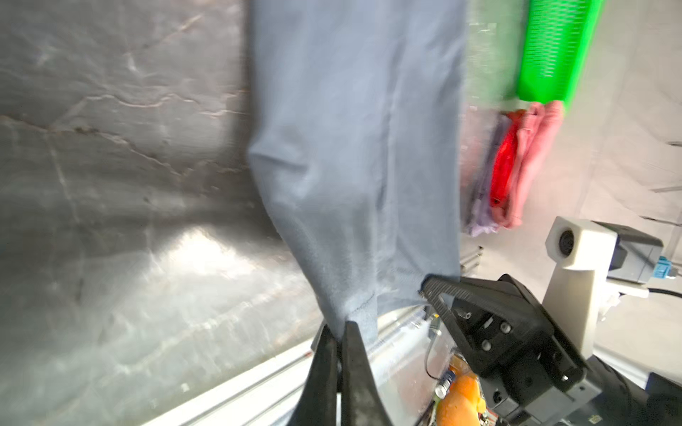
Q: Find which of pixel (491, 204) and pixel (422, 267) lies farther from the camera.
A: pixel (491, 204)
Q: Report the depth value at pixel (427, 217). Use cm.
A: 20.3 cm
Q: What distance separates pixel (64, 222) from the camera? Use cm.
A: 8.4 cm
Q: How far from pixel (64, 222) is pixel (407, 334)? Use cm.
A: 41.7 cm
